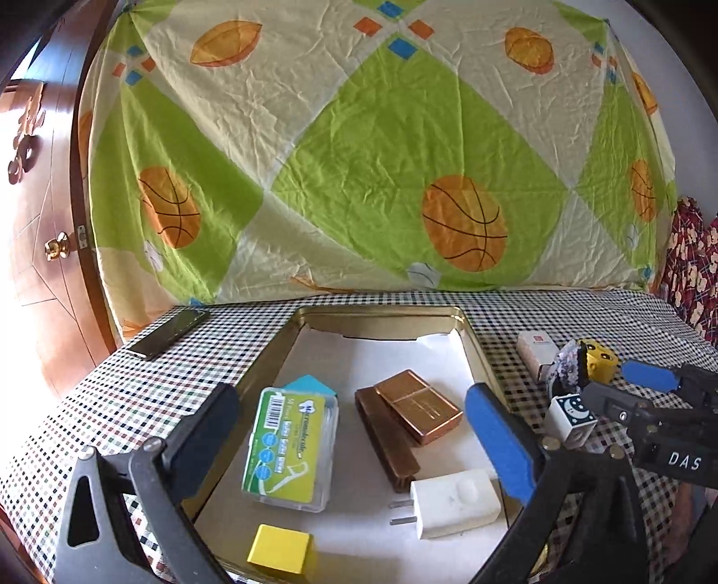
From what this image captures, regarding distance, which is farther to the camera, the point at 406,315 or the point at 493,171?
the point at 493,171

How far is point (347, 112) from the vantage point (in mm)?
331

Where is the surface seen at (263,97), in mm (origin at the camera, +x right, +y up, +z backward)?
(-136, 325, -318)

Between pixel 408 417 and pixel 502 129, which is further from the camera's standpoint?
pixel 502 129

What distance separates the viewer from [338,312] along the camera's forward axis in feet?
1.09

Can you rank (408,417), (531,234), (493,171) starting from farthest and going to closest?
(531,234) > (493,171) > (408,417)

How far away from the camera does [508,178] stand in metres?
0.36

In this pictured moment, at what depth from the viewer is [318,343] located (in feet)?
1.04

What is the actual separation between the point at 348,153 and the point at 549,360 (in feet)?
1.23

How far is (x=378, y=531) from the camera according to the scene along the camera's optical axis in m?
0.12

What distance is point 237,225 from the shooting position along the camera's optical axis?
0.42 m

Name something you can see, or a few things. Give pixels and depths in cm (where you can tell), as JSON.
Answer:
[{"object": "brown comb-like bar", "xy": [385, 438], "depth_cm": 16.9}, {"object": "teal block", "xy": [310, 383], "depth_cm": 21.5}, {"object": "white plug adapter", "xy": [456, 500], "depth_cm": 11.6}, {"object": "dark phone", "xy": [168, 335], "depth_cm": 36.8}, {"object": "green-labelled clear plastic box", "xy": [289, 449]}, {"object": "copper-coloured case", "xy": [417, 406], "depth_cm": 20.2}]

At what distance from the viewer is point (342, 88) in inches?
12.42

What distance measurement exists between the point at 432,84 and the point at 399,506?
0.50 m

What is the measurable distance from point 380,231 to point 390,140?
14.5 cm

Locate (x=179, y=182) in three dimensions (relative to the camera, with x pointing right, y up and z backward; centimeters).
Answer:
(-29.8, 21.6, -37.2)

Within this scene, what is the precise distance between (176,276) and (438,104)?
54.1 cm

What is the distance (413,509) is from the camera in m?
0.13
